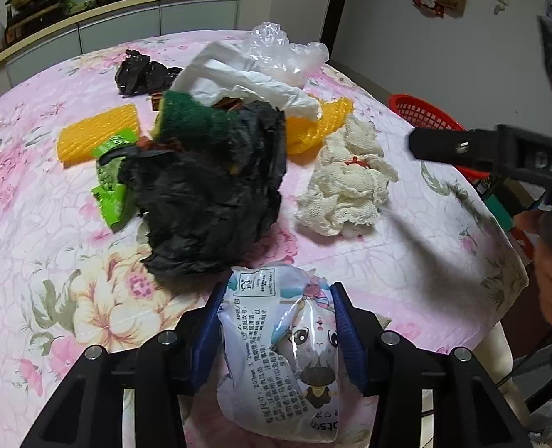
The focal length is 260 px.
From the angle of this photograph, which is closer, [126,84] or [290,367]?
[290,367]

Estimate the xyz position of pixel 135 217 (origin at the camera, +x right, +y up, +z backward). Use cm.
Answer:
(-8.8, 0.4, -14.3)

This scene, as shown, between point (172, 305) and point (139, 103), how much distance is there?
222 mm

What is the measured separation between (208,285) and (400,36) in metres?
2.343

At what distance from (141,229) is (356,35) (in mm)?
2561

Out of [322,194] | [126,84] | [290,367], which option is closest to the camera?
[290,367]

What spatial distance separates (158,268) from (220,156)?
53mm

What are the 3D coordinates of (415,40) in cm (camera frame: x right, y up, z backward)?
(110.2, 146.5, -141.7)

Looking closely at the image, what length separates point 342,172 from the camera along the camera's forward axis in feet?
0.483

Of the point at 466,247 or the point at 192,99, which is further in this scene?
the point at 466,247

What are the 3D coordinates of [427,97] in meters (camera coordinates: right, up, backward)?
(1.224, 1.024, -1.619)

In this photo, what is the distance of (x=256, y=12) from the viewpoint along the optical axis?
0.838 m

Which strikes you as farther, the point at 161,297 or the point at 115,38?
the point at 115,38

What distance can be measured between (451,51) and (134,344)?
221.9cm

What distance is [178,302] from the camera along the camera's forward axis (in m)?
0.116

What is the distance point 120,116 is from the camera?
17.8 centimetres

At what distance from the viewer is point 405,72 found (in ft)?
5.464

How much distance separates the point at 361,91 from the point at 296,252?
0.878ft

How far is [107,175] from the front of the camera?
0.468 feet

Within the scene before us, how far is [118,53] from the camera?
313 millimetres

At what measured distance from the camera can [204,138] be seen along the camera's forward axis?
0.095 metres

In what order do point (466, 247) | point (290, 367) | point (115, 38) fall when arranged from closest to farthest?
point (290, 367) → point (466, 247) → point (115, 38)

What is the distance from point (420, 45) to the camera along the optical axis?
1415 millimetres
